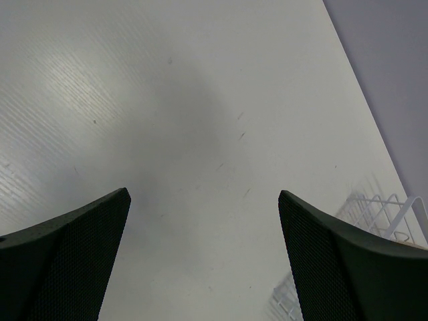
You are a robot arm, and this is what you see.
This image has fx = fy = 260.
Pixel <350, 244> appears at a camera distance of 7.4 centimetres.
Subtracting the depth of pixel <291, 117> from that of pixel <339, 213> gives 7.9 centimetres.
Looking through the camera, the rack located at <378, 208> is about 57.3 centimetres away.
